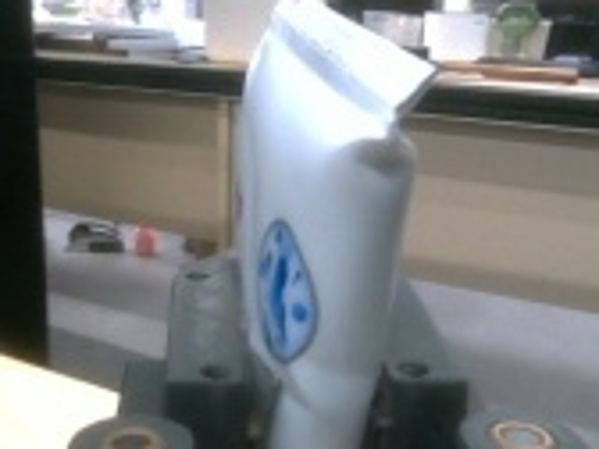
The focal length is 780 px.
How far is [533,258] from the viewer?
5.198 feet

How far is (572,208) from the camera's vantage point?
5.009 feet

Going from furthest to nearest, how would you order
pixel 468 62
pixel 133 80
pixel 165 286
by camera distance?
pixel 165 286 → pixel 468 62 → pixel 133 80

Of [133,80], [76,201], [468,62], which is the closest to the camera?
[133,80]

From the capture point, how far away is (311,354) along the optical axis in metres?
0.075

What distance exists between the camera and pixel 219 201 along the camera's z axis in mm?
1820

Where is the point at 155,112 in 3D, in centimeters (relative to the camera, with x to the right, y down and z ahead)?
(-34.4, -26.4, 182.4)

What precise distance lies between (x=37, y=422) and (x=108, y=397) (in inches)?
2.28

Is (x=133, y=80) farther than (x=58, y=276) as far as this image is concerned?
No

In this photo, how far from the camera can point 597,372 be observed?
6.745 ft

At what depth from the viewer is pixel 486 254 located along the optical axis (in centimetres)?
161.8

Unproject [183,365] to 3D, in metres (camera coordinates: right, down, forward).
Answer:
(-0.012, 0.015, 0.079)

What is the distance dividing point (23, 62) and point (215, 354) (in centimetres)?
136.2

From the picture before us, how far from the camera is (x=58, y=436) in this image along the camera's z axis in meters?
0.516

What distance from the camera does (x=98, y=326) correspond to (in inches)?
84.88

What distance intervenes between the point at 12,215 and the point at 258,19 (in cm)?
65.9

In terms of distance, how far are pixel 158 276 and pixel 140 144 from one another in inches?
30.16

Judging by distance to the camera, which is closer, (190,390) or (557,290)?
(190,390)

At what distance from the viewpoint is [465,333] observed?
7.358 ft

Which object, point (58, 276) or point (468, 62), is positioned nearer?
point (468, 62)

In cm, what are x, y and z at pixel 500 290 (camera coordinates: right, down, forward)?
(40.4, 13.7, 162.7)

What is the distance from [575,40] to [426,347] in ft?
6.754

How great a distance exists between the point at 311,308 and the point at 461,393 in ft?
0.056
